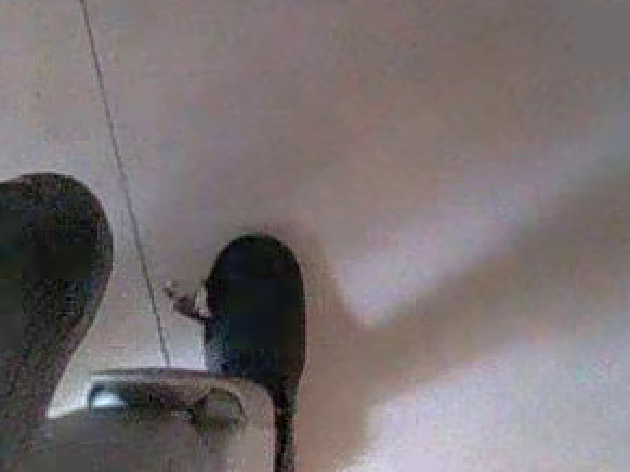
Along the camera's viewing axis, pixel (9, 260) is 3 in out.
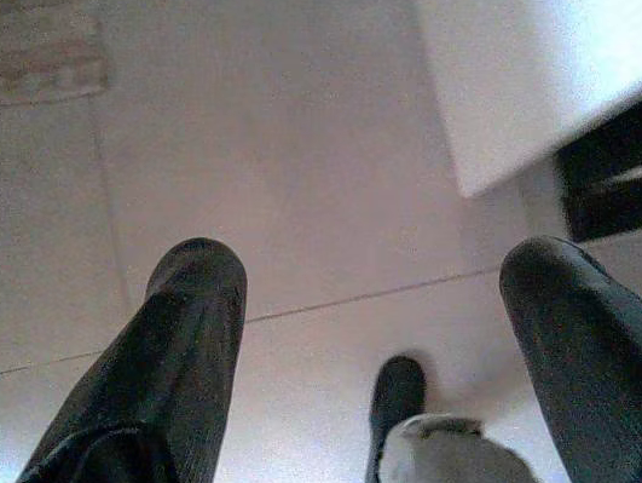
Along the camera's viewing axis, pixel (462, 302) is 25 in out.
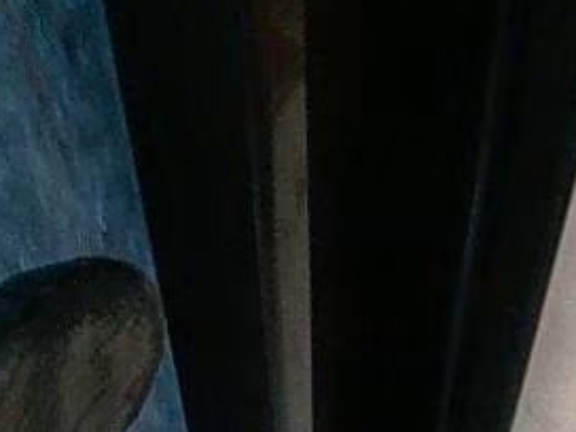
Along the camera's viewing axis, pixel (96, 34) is 3 in out.
